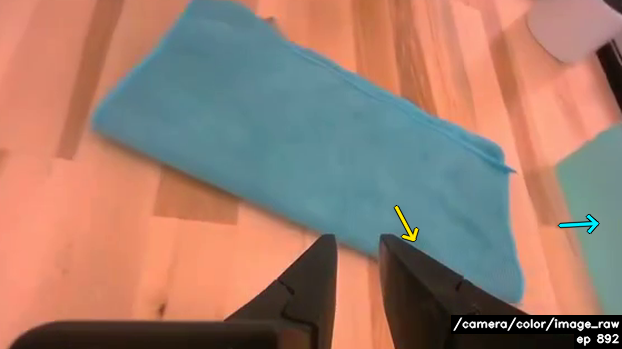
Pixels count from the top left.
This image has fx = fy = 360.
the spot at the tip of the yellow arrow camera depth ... 25.5 cm
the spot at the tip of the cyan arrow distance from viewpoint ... 30.7 cm
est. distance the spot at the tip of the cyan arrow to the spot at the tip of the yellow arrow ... 18.7 cm
